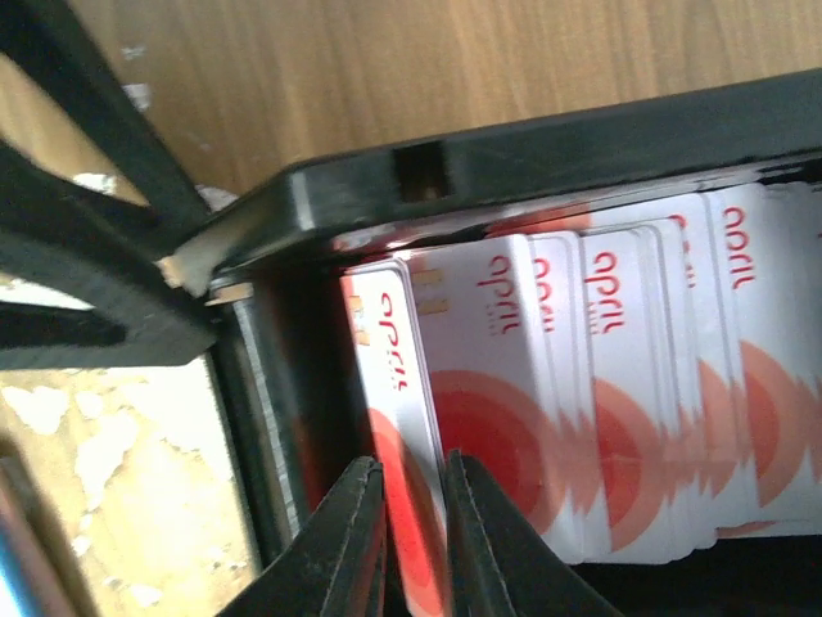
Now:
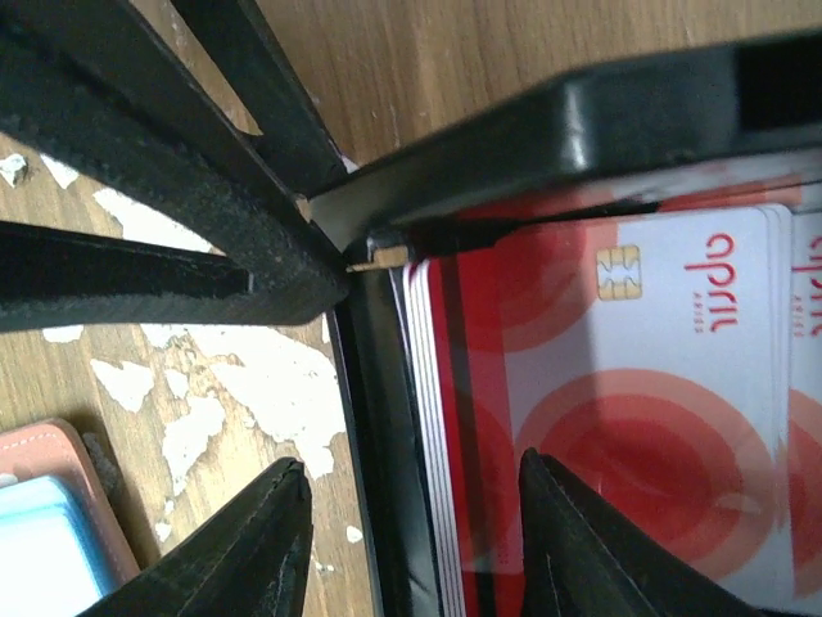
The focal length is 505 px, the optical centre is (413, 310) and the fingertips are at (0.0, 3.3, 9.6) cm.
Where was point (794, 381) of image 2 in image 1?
[595, 370]
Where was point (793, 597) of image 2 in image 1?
[610, 550]
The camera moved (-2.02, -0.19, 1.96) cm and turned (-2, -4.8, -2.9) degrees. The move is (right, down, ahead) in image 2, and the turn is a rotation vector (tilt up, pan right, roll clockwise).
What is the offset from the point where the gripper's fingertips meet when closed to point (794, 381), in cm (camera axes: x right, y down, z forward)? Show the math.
Match in image 1: (595, 370)
Lens distortion: small
Corrected for the turn = (595, 370) rotated by (2, 4.8, 2.9) degrees = (641, 364)
Disparity in x = 641 - 794 = -153 px
Pixels from centre = 641 - 413 = 228 px
Depth = (focal length * move right - pixels from centre * move ahead) / disparity = (505 * (-2.02) - 228 * 1.96) / (-153) = (-1020.1 - 446.88) / (-153) = -1466.98 / (-153) = 9.6 cm
Right of the camera ~ 7.4 cm
Down from the camera ~ 1.4 cm
Offset = (right, down, depth) - fingertips = (7.4, 1.4, 9.6) - (0.0, 3.3, 9.6) = (7.4, -1.9, 0.0) cm
Would the fingertips close on that exact spot? no
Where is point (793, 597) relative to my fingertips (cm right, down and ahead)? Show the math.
Match in image 1: (610, 550)
Lens distortion: small
Corrected for the turn = (610, 550) rotated by (2, 4.8, 2.9) degrees = (644, 548)
Disparity in x = 644 - 793 = -149 px
Pixels from centre = 644 - 413 = 231 px
Depth = (focal length * move right - pixels from centre * move ahead) / disparity = (505 * (-2.02) - 231 * 1.96) / (-149) = (-1020.1 - 452.76) / (-149) = -1472.86 / (-149) = 9.9 cm
Right of the camera = (x - centre x) * depth / focal length = (793 - 413) * 9.9 / 505 = 7.4 cm
Down from the camera = (y - centre y) * depth / focal length = (597 - 310) * 9.9 / 505 = 5.6 cm
Offset = (right, down, depth) - fingertips = (7.4, 5.6, 9.9) - (0.0, 3.3, 9.6) = (7.4, 2.3, 0.3) cm
Would the fingertips close on that exact spot? no
